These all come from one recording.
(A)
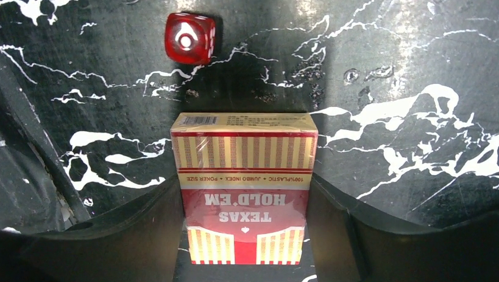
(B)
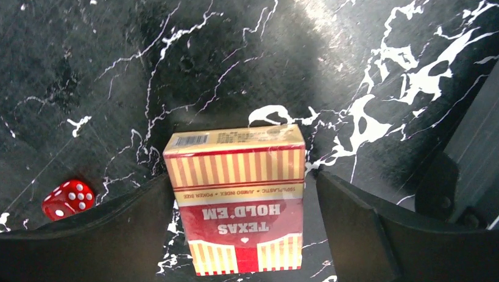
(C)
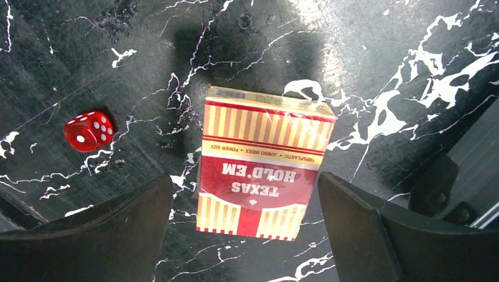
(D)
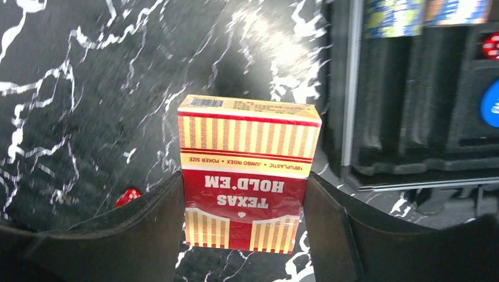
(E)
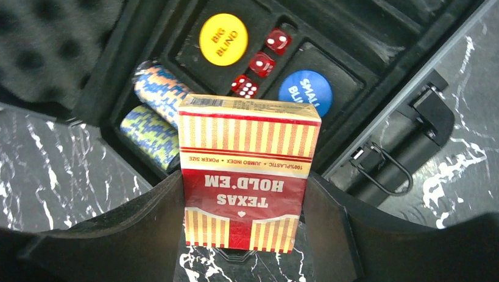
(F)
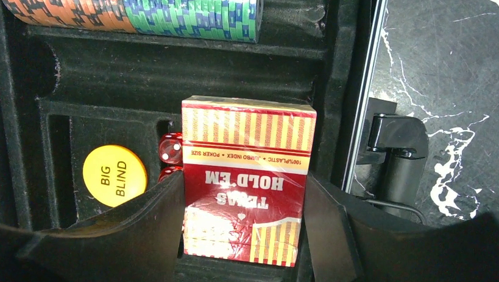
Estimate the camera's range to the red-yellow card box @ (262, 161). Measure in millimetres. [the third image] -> 143 millimetres
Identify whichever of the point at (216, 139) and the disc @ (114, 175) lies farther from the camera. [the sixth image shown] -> The disc @ (114, 175)
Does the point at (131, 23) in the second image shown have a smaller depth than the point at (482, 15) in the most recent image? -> Yes
